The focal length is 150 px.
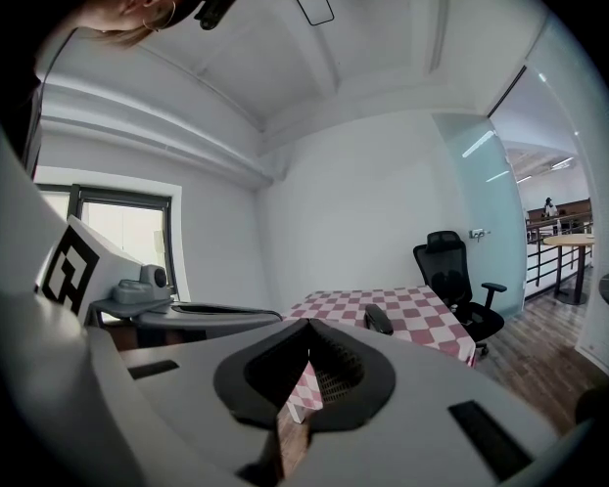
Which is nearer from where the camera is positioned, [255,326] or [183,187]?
[255,326]

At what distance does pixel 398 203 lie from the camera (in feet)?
4.225

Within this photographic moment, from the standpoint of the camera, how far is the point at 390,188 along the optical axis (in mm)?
1309

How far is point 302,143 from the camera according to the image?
1.691 metres

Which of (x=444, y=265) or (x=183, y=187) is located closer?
(x=444, y=265)

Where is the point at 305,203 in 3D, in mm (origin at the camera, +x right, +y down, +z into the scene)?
(16, -461, 1683)

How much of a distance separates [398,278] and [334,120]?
6.575 ft

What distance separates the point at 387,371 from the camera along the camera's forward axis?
0.040m

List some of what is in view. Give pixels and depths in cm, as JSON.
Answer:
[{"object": "telephone", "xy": [377, 319], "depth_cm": 46.6}]

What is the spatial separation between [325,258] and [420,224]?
41.16 inches

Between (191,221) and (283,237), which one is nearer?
(191,221)

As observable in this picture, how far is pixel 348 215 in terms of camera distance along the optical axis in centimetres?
149.6

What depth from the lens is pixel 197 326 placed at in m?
0.071

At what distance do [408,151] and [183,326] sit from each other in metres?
1.899

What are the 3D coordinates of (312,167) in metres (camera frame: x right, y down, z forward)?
(0.095, -0.896, 1.631)

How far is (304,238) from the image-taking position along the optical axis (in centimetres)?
170.9

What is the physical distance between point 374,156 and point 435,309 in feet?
4.907

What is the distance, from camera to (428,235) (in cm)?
105.1
